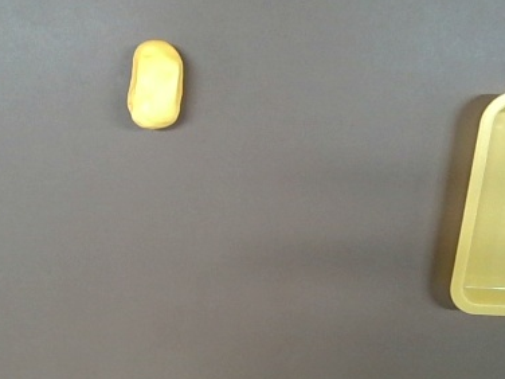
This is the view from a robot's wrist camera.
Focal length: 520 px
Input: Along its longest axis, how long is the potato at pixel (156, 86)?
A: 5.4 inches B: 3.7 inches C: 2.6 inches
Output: B
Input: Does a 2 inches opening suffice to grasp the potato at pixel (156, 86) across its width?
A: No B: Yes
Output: A
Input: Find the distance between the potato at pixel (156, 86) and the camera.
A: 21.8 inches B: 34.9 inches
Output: A
